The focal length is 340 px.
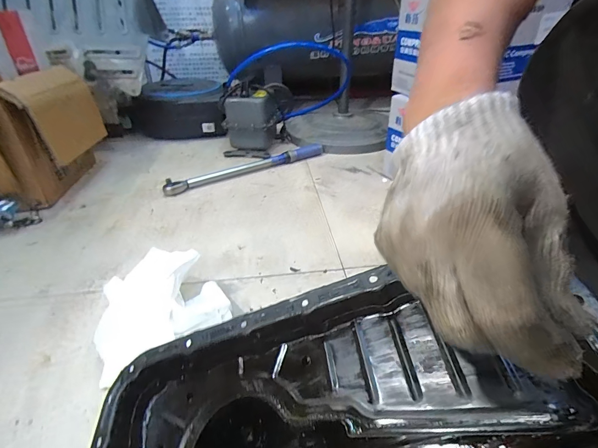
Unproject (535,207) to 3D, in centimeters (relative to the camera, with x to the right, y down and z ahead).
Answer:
(10.9, -0.8, 15.4)

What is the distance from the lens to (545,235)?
0.155 meters

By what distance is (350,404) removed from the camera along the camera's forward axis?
0.248 meters

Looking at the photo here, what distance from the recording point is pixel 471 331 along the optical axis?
152mm

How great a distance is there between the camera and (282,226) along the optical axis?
76.6cm

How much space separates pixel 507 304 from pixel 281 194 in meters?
0.766

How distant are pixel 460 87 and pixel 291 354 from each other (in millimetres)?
238

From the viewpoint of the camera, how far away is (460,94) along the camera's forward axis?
0.614ft

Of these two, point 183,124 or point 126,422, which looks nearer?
point 126,422

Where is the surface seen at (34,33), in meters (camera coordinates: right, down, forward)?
(-0.699, -0.503, 0.885)

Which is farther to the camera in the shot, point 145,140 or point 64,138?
point 145,140

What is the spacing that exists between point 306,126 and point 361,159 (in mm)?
261

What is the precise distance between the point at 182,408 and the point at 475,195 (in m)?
0.309

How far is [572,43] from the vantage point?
0.959 ft

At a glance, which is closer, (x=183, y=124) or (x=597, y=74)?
(x=597, y=74)

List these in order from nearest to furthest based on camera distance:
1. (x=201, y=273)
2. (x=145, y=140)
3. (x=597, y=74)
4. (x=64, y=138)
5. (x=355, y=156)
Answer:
(x=597, y=74)
(x=201, y=273)
(x=64, y=138)
(x=355, y=156)
(x=145, y=140)

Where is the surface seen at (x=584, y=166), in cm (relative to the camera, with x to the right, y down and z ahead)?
(26.5, -5.4, 31.1)

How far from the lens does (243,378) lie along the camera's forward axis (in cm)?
30.0

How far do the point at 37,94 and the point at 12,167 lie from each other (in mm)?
170

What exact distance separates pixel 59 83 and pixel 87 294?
582 millimetres

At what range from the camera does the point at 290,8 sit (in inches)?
48.41

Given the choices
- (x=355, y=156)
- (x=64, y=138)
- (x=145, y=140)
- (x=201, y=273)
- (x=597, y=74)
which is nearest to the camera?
(x=597, y=74)

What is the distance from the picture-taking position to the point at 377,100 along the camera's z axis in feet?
5.465
